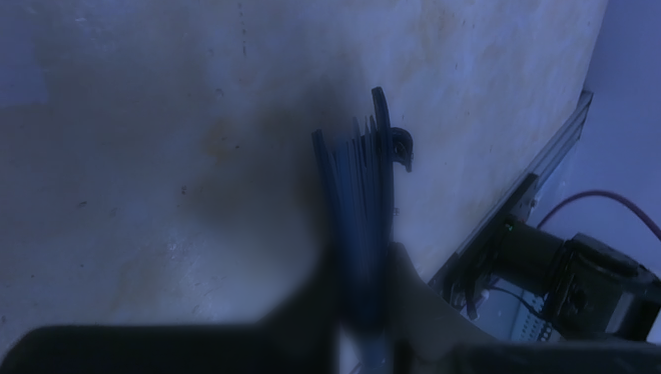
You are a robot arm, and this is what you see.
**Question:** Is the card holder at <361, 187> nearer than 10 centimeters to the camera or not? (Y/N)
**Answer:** N

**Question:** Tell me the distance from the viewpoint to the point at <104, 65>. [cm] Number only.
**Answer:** 10.7

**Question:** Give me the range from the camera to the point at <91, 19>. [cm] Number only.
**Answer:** 10.1

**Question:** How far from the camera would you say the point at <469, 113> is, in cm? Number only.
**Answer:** 28.2

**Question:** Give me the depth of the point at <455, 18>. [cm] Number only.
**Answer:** 22.3

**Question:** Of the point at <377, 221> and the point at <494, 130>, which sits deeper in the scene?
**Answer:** point at <494, 130>

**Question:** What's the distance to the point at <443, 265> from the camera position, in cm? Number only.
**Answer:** 36.4

